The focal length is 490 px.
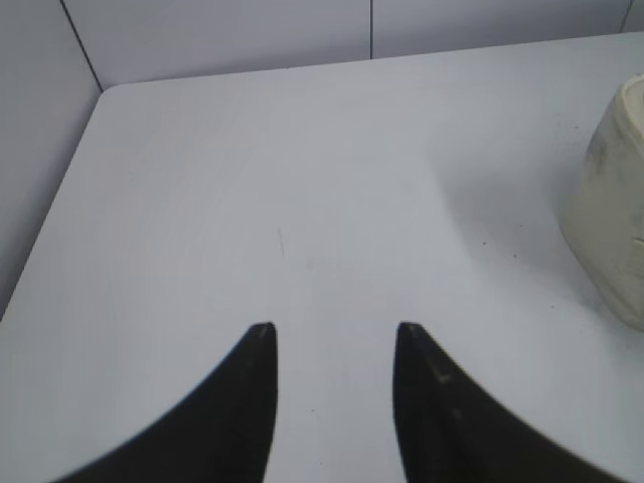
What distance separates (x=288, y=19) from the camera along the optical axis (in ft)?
2.184

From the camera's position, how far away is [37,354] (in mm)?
421

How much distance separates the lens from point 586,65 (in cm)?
65.5

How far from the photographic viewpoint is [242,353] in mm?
99

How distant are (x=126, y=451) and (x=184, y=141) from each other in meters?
0.576

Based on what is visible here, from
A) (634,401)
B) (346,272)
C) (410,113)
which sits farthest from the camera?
(410,113)

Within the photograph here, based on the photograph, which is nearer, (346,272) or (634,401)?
(634,401)

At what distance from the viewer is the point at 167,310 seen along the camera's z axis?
17.32 inches

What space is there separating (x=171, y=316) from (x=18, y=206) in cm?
22.9

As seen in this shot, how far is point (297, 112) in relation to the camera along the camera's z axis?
2.089 feet

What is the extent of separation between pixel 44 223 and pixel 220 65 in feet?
1.045

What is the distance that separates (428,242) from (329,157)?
0.163m

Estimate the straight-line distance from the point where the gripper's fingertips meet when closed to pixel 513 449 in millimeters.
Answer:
57

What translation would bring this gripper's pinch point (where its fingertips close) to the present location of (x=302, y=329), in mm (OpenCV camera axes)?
(-19, 56, 295)

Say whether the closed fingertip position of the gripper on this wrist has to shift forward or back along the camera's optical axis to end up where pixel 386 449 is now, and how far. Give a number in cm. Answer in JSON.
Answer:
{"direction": "forward", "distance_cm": 22.4}

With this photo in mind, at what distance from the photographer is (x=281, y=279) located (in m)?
0.454

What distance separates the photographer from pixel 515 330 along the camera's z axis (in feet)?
1.318

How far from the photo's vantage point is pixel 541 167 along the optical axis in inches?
20.93

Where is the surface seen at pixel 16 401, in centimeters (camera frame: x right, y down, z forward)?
(-24.0, 13.9, 39.1)

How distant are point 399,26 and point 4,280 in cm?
57.2

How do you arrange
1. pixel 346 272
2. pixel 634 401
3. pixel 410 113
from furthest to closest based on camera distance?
1. pixel 410 113
2. pixel 346 272
3. pixel 634 401

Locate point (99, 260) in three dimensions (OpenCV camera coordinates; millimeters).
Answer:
(-219, 34, 488)

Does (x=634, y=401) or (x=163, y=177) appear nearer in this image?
(x=634, y=401)

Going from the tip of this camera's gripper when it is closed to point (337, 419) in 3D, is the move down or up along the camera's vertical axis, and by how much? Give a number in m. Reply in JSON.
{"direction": "down", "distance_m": 0.109}

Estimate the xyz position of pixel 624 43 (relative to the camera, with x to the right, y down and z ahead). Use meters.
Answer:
(0.415, -0.250, 0.686)

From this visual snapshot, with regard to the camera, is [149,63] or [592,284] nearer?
[592,284]
